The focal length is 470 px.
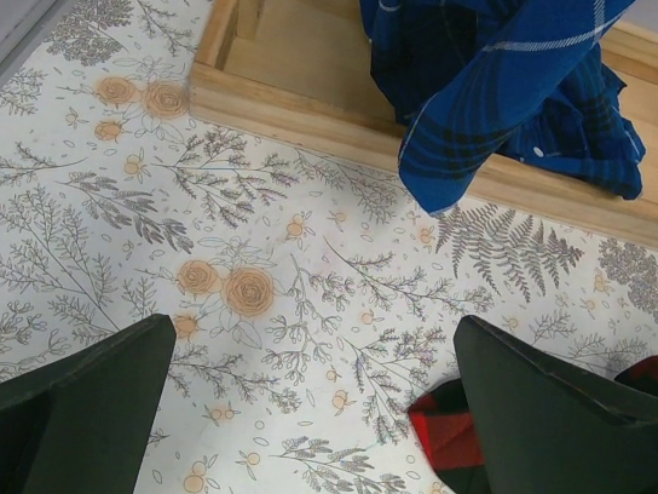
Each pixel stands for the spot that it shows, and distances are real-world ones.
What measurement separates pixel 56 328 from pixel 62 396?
0.900ft

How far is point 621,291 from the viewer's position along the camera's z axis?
0.452 m

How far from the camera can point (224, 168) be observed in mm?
395

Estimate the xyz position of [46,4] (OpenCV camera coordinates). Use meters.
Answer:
(-0.245, -0.210, 0.410)

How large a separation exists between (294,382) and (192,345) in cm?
7.9

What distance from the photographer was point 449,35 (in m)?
0.379

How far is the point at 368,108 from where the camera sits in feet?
1.469

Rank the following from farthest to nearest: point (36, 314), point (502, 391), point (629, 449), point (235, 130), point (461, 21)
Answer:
point (235, 130), point (461, 21), point (36, 314), point (502, 391), point (629, 449)

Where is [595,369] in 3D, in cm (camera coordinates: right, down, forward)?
(23.8, 11.0, 41.4)

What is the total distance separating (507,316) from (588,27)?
28.6 cm

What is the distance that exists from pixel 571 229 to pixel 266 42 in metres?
0.345

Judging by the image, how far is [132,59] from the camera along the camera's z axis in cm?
41.0

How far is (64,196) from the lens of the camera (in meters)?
0.354

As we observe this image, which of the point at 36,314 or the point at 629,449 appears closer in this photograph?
the point at 629,449

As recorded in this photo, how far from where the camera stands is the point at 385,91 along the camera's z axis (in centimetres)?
40.9

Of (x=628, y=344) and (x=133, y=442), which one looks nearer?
(x=133, y=442)

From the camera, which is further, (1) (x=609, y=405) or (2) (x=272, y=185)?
(2) (x=272, y=185)

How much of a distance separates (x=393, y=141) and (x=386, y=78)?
0.054 metres

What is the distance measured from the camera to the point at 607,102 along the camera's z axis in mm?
441

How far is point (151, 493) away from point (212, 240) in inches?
7.21

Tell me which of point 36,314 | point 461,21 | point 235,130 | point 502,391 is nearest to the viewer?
point 502,391

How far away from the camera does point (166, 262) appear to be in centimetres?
35.5

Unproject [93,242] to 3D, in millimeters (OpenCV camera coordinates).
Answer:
(-175, -3, 347)
